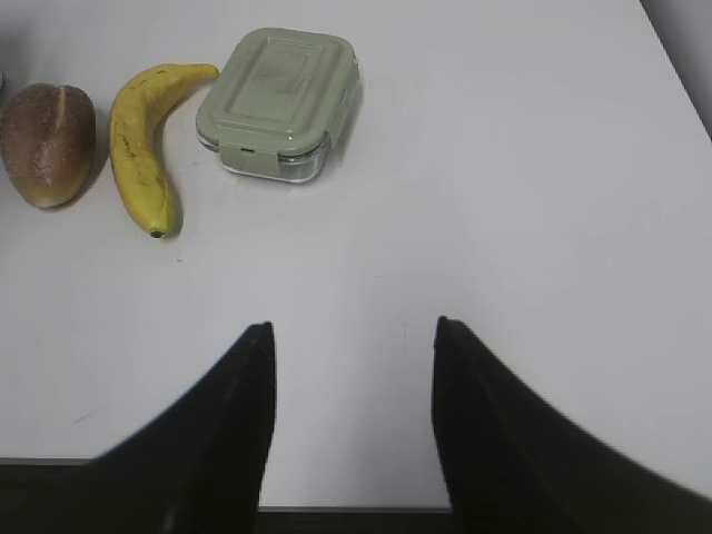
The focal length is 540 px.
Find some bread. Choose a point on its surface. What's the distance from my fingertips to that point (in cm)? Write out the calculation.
Where the fingertips would meet: at (353, 361), depth ≈ 12.1 cm
Bread: at (46, 141), depth ≈ 40.8 cm
Forward = object depth − fingertip depth = 40.8 − 12.1 = 28.7 cm
Right of the fingertips ≈ -23.0 cm
Down from the fingertips ≈ -10.3 cm
Total distance = √(forward² + right² + down²) = √(28.7² + (-23.0)² + (-10.3)²) = 38.2 cm
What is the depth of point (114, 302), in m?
0.393
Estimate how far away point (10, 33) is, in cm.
57.3
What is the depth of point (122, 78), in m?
0.531
